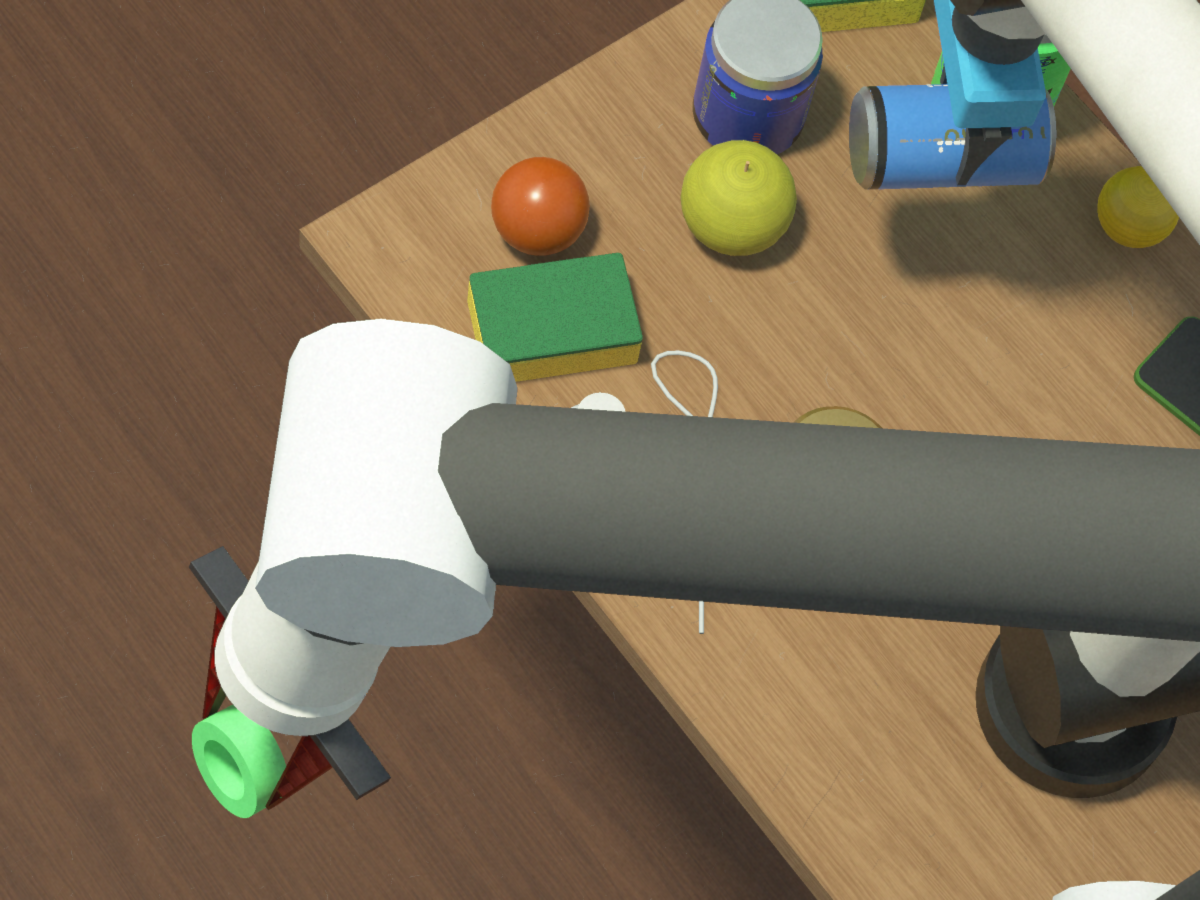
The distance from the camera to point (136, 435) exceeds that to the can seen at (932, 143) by 1.0 metres.
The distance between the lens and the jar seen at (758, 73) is 1.8 metres.
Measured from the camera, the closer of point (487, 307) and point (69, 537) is point (487, 307).
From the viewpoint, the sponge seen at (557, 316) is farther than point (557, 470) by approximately 0.8 metres.
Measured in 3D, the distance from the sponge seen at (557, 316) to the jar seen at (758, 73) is 0.2 metres.
